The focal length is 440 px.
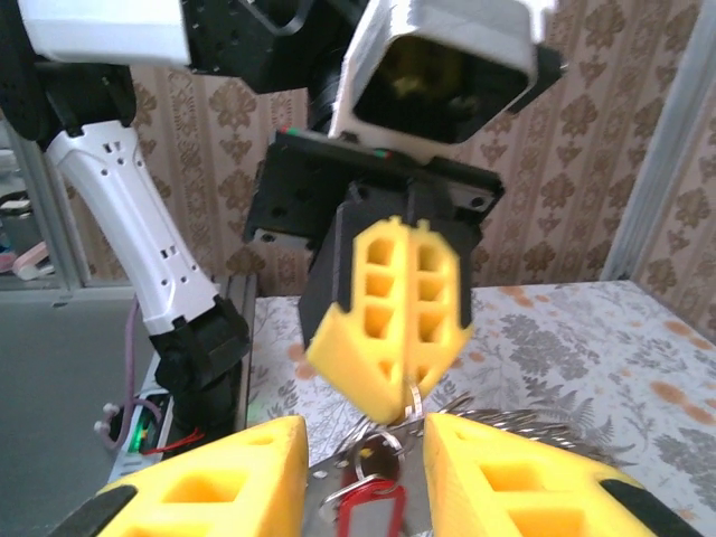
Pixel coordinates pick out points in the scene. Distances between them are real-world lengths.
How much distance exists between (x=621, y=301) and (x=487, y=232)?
265 millimetres

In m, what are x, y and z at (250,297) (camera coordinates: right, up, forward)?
(-0.183, -0.048, 0.721)

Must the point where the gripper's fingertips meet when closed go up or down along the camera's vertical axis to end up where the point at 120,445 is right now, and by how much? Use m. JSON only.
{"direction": "down", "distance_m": 0.156}

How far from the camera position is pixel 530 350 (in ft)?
2.10

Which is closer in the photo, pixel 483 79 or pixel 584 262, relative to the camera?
pixel 483 79

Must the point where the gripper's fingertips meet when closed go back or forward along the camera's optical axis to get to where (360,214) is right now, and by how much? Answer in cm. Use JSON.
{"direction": "forward", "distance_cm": 5.3}

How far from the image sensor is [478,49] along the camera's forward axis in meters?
0.11

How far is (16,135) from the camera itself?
0.59 metres

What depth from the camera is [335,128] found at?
16.5 cm

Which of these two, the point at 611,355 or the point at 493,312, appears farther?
the point at 493,312

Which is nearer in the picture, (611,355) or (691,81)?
(611,355)

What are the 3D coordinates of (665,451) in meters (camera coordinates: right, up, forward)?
(0.348, -0.210, 0.494)

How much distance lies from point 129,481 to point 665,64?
0.92 m

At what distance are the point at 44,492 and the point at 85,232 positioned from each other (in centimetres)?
41.7

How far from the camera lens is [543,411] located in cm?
53.9

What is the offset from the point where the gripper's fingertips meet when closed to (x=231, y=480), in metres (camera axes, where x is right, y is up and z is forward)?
(-0.023, 0.001, -0.022)

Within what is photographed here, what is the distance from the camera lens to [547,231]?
2.768ft

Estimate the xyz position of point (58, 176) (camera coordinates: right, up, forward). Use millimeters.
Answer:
(-451, 137, 644)

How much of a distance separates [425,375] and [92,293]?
0.72 m

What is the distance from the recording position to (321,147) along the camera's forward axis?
0.495ft

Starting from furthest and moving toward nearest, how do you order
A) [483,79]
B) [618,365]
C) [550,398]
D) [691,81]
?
1. [691,81]
2. [618,365]
3. [550,398]
4. [483,79]

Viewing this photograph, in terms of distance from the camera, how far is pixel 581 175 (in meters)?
0.79

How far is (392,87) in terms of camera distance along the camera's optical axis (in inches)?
5.29

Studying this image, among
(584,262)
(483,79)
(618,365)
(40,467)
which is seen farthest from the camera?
(584,262)

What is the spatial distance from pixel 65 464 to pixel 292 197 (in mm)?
454

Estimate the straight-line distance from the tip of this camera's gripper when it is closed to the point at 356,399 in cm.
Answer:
4.9

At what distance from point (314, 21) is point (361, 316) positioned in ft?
0.54
